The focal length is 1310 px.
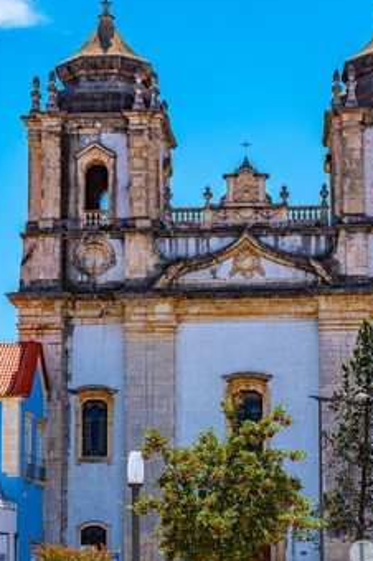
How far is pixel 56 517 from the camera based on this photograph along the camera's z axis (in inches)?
1775

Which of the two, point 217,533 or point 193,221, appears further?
point 193,221

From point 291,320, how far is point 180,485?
1210 inches

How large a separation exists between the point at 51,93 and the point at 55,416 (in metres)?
12.1

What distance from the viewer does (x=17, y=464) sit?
41.7m

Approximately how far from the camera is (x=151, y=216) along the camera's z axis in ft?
155

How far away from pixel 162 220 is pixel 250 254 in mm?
3749

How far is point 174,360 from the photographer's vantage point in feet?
150

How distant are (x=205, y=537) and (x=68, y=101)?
1426 inches

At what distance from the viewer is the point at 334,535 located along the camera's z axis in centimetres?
4285

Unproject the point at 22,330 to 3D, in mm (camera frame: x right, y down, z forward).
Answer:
(-5829, 1791, 46607)

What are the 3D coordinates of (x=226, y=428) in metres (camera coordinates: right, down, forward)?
(1.36, 4.97, 43.81)

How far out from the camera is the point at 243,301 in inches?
1812

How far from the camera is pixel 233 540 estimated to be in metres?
15.0

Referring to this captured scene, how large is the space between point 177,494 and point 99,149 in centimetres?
3380

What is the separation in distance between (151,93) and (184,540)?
35442mm

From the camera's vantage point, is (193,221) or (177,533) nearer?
(177,533)

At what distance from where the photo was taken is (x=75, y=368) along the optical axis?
46.5 meters

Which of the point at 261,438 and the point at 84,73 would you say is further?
the point at 84,73

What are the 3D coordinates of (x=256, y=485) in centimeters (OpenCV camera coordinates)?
(82, 241, 1521)

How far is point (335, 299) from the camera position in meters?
45.4
